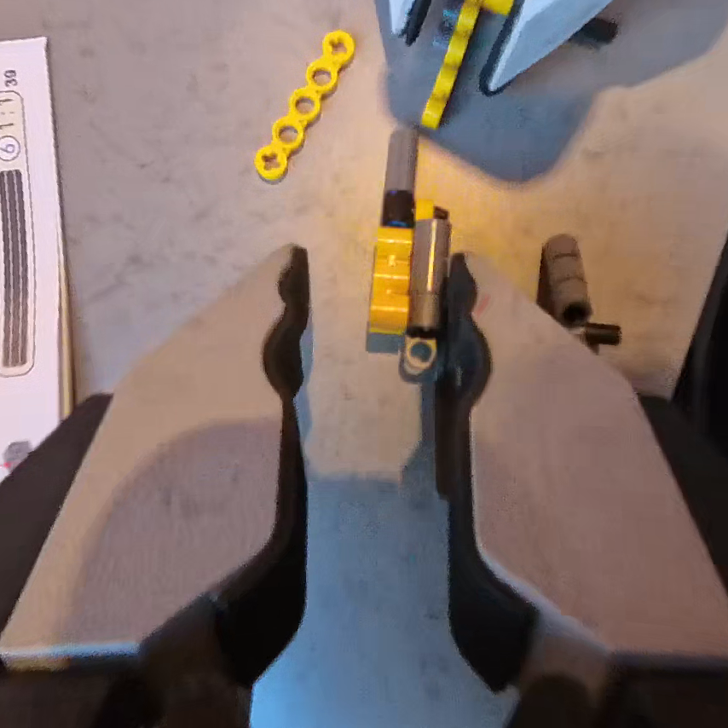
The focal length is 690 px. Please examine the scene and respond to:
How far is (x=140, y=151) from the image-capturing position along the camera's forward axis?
0.167m

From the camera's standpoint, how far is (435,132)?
0.541 feet

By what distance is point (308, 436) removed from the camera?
0.551 feet

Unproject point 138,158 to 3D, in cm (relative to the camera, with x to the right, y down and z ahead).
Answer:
(-5.5, -5.1, 16.7)

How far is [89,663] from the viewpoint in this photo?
65mm

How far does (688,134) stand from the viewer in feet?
0.536

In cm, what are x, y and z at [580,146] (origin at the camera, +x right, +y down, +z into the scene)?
(5.3, -5.4, 16.4)

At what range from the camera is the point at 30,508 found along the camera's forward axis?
8.0 centimetres

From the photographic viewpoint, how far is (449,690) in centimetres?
16.9

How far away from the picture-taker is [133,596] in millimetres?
70

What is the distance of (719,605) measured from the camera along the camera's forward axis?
68 mm
